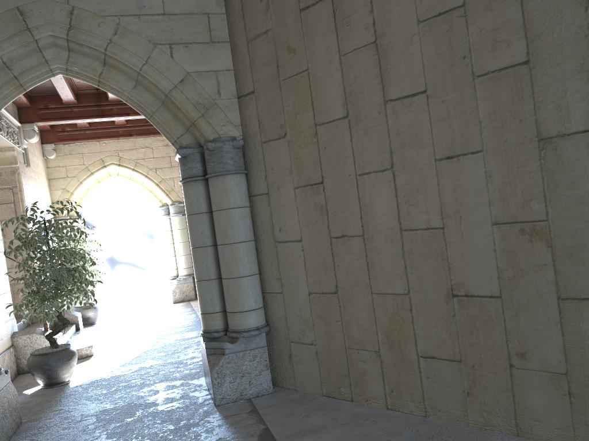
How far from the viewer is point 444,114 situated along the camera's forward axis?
8.09 ft

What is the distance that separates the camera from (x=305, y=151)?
3.14 metres

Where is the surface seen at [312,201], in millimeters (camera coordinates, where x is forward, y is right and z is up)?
(3147, 112, 262)

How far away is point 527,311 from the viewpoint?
7.54ft

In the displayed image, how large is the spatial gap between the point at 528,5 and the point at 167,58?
84.8 inches

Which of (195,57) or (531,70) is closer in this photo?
(531,70)

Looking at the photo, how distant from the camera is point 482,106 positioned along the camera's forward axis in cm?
233

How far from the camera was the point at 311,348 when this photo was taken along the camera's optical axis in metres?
3.32

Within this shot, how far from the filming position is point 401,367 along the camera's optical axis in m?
2.83

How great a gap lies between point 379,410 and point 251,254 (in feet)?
4.25

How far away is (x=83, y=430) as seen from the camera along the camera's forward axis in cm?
325

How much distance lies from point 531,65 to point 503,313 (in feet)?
3.64

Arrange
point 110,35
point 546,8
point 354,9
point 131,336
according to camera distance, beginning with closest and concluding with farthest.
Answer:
point 546,8
point 354,9
point 110,35
point 131,336

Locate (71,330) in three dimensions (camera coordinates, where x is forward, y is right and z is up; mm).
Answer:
(6222, -2729, -1055)

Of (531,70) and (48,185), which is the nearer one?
(531,70)

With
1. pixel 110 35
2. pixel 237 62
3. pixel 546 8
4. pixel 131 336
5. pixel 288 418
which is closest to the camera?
pixel 546 8

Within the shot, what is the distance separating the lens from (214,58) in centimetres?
338

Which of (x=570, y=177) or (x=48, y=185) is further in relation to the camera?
(x=48, y=185)

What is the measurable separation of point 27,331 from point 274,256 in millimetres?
3172

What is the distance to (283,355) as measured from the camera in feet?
11.5

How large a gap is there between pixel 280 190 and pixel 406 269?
1.05m

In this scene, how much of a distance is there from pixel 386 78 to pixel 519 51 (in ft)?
2.24

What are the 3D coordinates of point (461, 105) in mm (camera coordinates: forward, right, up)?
(2399, 784, 652)
